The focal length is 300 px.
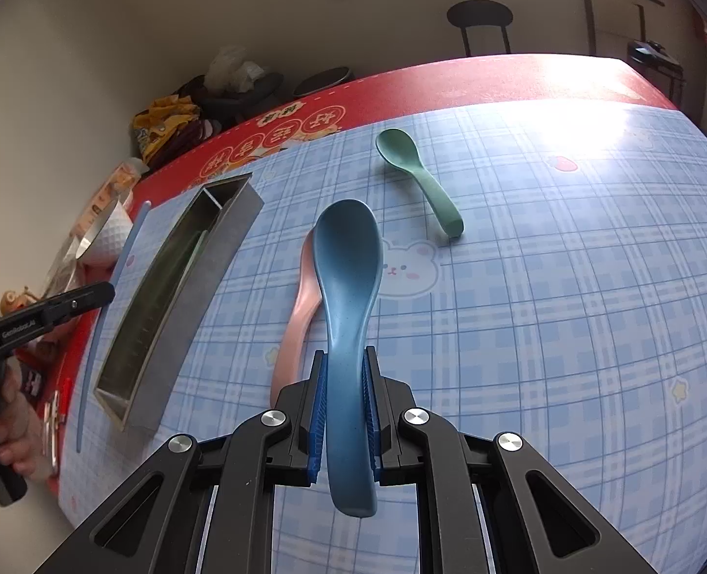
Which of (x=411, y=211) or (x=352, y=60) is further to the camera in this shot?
(x=352, y=60)

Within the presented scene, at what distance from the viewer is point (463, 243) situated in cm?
20.6

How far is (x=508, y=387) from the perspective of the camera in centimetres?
14.6

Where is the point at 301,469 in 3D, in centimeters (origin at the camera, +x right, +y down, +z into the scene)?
(-1.2, 4.4, 6.3)

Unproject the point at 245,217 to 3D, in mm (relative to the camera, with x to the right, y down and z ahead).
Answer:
(-114, -74, 299)

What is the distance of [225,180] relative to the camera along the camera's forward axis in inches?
12.45

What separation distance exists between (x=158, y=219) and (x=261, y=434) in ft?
1.723

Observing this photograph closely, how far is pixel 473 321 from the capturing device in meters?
0.174

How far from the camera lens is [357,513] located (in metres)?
0.089

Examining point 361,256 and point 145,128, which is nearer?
point 361,256

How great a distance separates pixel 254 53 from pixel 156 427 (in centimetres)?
132.9

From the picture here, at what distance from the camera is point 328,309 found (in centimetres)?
12.9

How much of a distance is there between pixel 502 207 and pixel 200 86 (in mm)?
1203

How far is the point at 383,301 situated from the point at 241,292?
134mm

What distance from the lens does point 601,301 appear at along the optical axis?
0.474ft

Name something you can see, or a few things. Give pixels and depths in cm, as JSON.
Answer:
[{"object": "blue spoon", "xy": [346, 277], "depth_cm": 14.0}, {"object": "pink spoon", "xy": [295, 316], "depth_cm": 20.2}, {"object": "green spoon", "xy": [419, 180], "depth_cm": 22.7}, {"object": "tabletop", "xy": [568, 331], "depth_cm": 14.6}]

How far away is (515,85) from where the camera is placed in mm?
299

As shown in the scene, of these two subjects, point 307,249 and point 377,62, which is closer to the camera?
point 307,249
